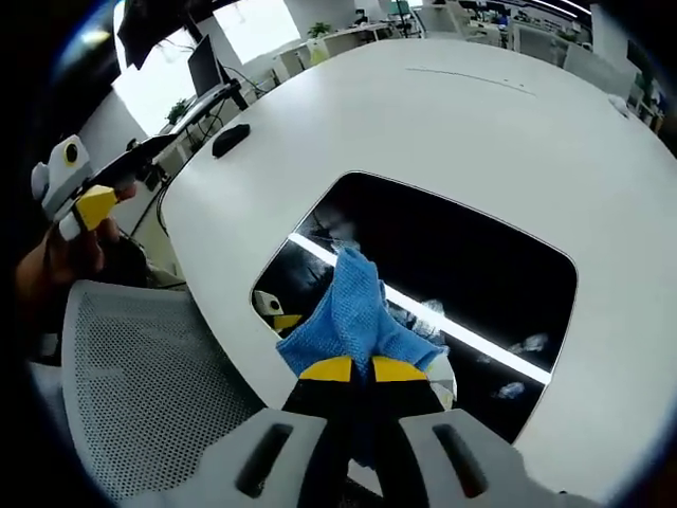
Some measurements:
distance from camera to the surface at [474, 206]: 16 cm
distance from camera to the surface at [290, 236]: 20 cm
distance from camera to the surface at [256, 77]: 306 cm
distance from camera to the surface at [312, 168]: 24 cm
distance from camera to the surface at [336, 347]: 11 cm
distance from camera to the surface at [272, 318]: 16 cm
